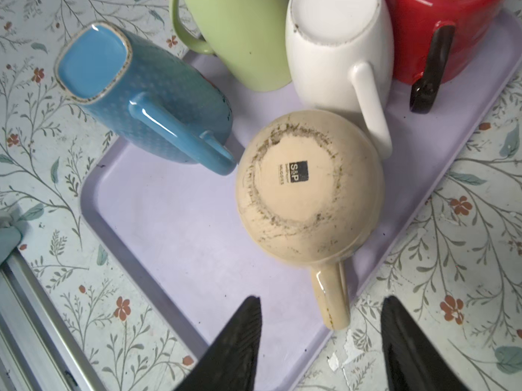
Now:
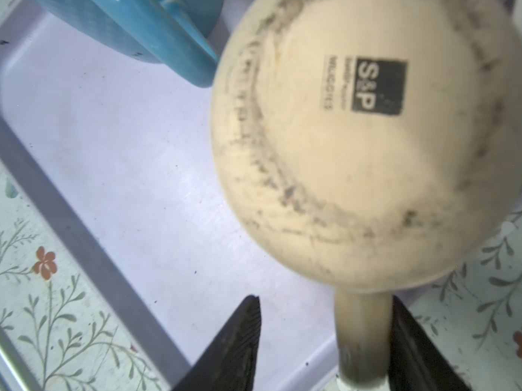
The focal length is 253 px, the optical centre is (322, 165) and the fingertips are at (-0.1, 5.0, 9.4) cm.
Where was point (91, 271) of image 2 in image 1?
[157, 305]
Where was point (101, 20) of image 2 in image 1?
[162, 145]
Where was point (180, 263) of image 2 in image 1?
[215, 291]
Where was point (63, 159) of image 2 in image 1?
[136, 233]
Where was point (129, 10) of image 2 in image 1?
[182, 141]
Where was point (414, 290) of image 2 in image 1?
[370, 285]
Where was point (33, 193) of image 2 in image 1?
[118, 255]
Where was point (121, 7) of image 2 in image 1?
[178, 140]
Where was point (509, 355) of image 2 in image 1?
[440, 320]
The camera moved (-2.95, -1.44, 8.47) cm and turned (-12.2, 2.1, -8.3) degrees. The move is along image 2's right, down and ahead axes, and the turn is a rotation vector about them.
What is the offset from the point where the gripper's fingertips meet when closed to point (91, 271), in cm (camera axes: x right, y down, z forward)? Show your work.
Match in image 1: (157, 305)
Lens distortion: small
With the camera's turn undone = (157, 305) rotated by (12.2, -2.1, 8.3) degrees = (143, 220)
Parallax in x = 143 - 91 = 52 px
Pixels from centre = 143 - 322 = -179 px
Depth = (focal length * move right - pixels from centre * move ahead) / parallax = (253 * (-2.95) - (-179) * 8.47) / 52 = (-746.35 - (-1516.13)) / 52 = 769.78 / 52 = 14.8 cm
Right of the camera ≈ -13.5 cm
Down from the camera ≈ 5.9 cm
From the fingertips = (right, down, depth) - fingertips = (-13.5, 5.9, 14.8) - (-0.1, 5.0, 9.4) = (-13.4, 0.9, 5.4) cm
Is that point where the fingertips would close? no
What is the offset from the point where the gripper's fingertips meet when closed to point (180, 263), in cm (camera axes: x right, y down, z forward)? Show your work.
Match in image 1: (215, 291)
Lens distortion: small, but non-square pixels can throw off triangulation
Estimated depth ≈ 15.0 cm
Right of the camera ≈ -8.4 cm
Down from the camera ≈ 5.4 cm
From the fingertips = (right, down, depth) - fingertips = (-8.4, 5.4, 15.0) - (-0.1, 5.0, 9.4) = (-8.3, 0.4, 5.6) cm
Is that point where the fingertips would close? no
